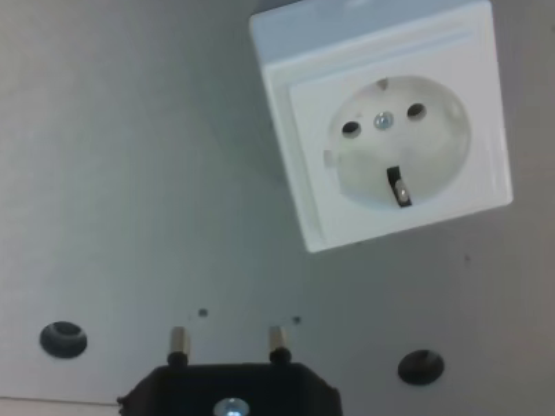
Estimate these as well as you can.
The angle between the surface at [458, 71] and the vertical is 83°.
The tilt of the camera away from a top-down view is 28°.
